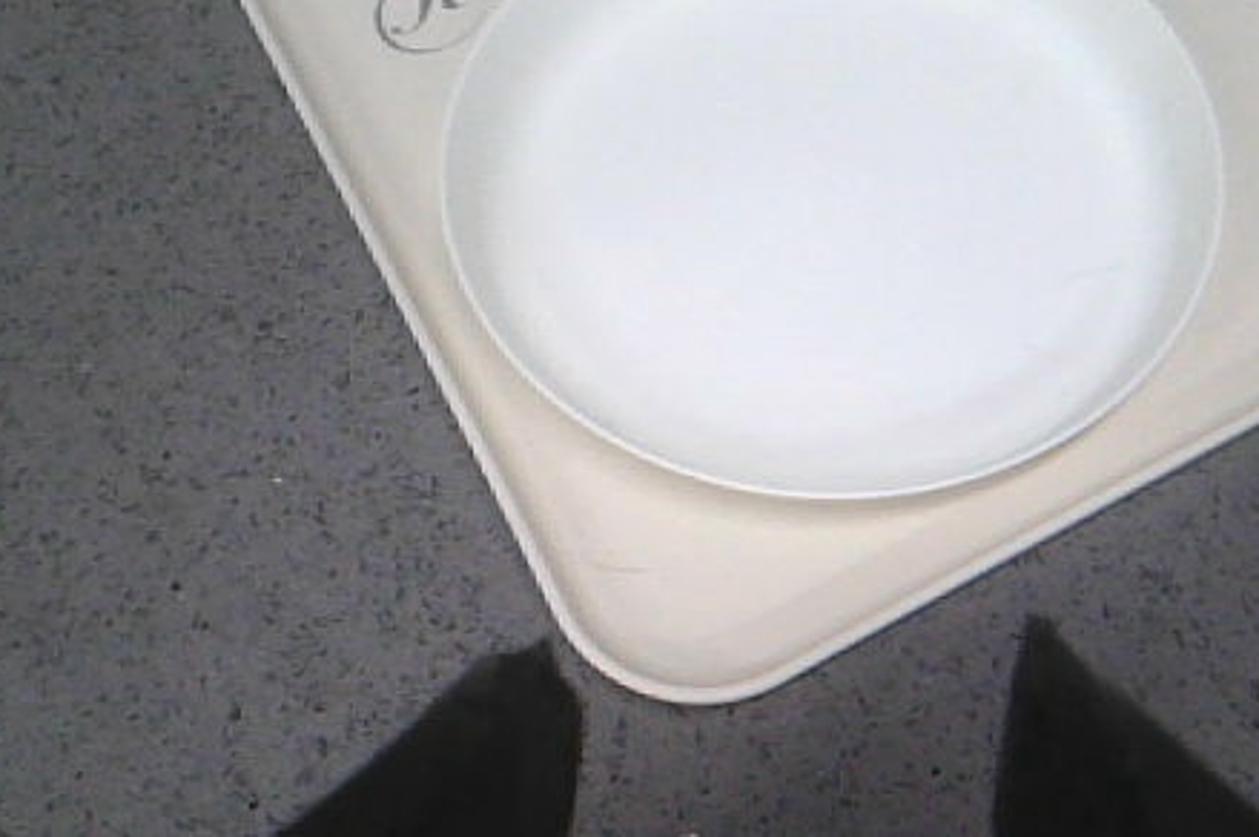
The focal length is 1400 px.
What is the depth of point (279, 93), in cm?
36.8
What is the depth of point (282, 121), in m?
0.364
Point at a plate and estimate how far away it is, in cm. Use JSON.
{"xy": [833, 159], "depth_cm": 35.5}
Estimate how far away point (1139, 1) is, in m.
0.357
